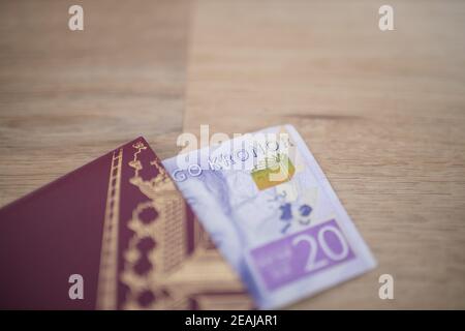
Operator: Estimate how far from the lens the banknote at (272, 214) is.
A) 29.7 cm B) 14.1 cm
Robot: B
